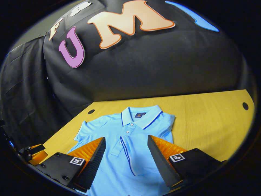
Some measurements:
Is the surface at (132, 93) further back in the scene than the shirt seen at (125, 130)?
Yes
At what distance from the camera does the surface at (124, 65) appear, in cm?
The camera sees the surface at (124, 65) at a depth of 37.1 centimetres.
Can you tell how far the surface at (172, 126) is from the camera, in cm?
The surface at (172, 126) has a depth from the camera of 23.6 centimetres.
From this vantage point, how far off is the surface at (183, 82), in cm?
The distance from the camera to the surface at (183, 82) is 32.4 centimetres.
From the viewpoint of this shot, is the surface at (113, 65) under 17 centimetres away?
No
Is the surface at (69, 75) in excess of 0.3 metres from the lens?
Yes
